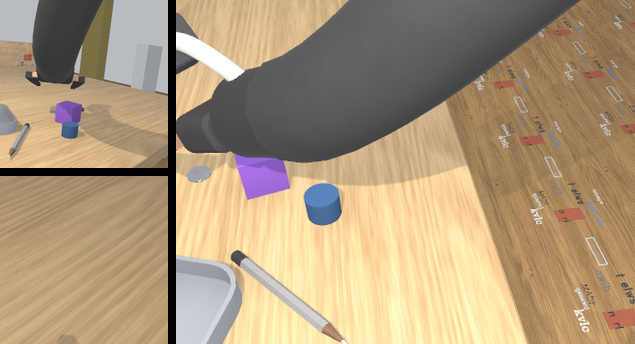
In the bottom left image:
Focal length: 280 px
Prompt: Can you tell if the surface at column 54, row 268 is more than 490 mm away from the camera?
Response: no

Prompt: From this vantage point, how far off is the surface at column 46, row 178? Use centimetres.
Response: roughly 38.7 cm

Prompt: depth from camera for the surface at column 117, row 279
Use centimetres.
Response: roughly 24.4 cm

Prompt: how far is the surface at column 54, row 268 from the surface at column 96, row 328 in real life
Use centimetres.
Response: roughly 7.0 cm

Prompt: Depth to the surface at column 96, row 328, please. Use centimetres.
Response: roughly 20.2 cm

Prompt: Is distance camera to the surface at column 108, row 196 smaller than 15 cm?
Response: no

